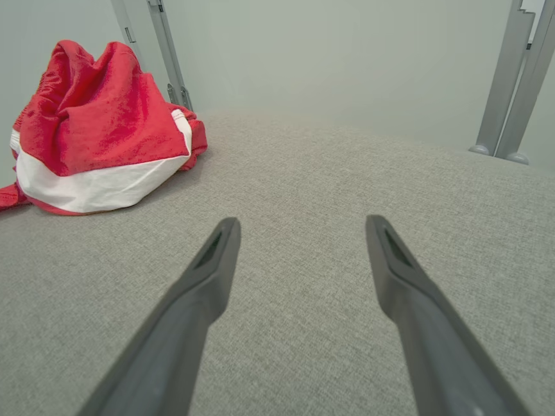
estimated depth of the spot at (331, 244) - 22.5 centimetres
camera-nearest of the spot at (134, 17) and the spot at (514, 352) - The spot at (514, 352)
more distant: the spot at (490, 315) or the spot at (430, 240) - The spot at (430, 240)
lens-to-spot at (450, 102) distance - 58.2 centimetres
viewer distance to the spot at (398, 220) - 23.6 centimetres
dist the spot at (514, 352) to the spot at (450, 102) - 55.3 centimetres
